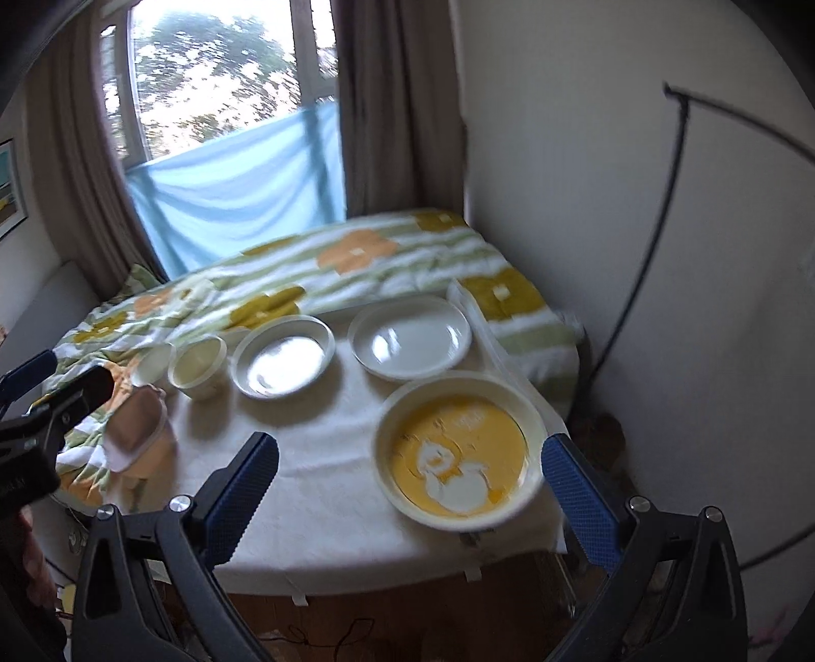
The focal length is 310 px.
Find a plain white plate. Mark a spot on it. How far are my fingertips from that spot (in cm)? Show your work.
Where the fingertips would meet: at (410, 431), depth ≈ 12.9 cm
Plain white plate: at (410, 336), depth ≈ 51.4 cm
Forward = object depth - fingertip depth = 51.4 - 12.9 = 38.5 cm
Right of the fingertips ≈ 0.3 cm
Down from the fingertips ≈ -5.1 cm
Distance = √(forward² + right² + down²) = √(38.5² + 0.3² + (-5.1)²) = 38.8 cm
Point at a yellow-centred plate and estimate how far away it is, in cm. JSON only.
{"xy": [459, 453], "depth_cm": 35.2}
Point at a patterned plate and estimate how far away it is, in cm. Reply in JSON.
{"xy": [283, 354], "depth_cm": 50.7}
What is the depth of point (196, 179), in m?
1.17
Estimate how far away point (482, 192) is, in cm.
138.1
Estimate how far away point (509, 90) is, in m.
0.86
